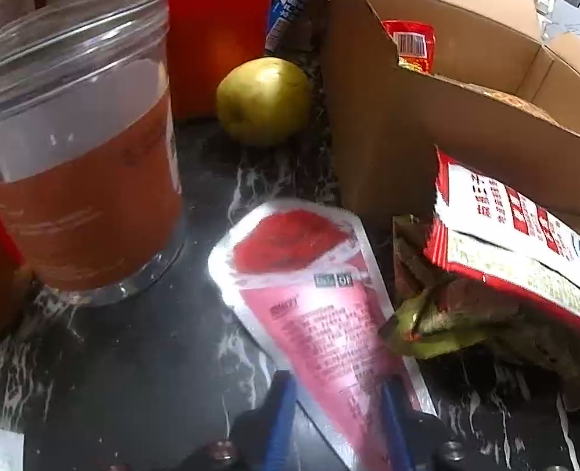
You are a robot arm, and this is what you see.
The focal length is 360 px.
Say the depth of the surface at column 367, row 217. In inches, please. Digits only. 6.7
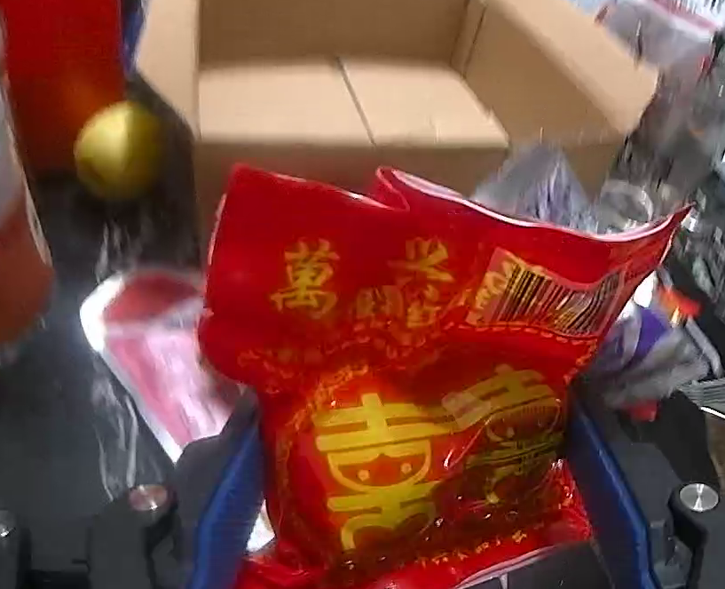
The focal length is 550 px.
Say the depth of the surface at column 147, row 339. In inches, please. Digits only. 9.9
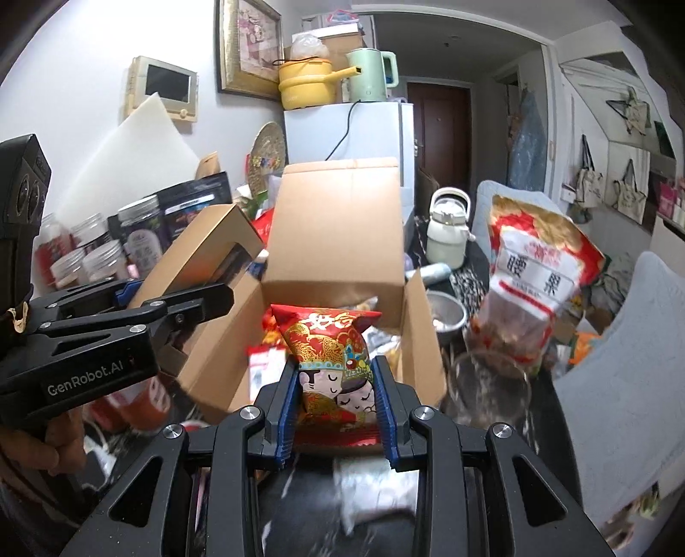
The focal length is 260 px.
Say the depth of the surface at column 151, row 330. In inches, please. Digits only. 3.3
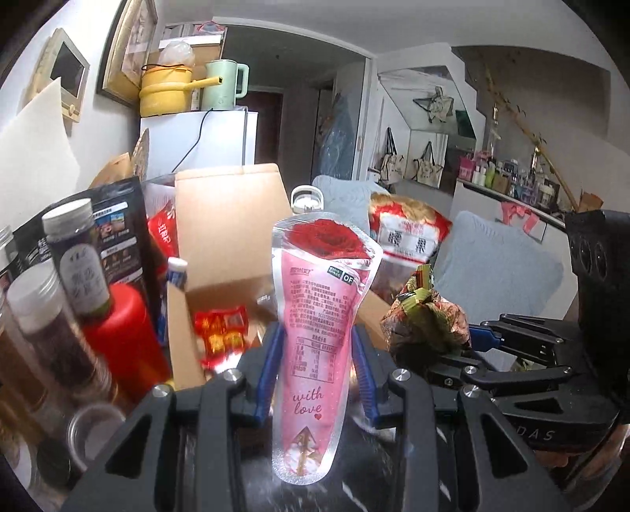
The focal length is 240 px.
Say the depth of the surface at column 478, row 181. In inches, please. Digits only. 54.9
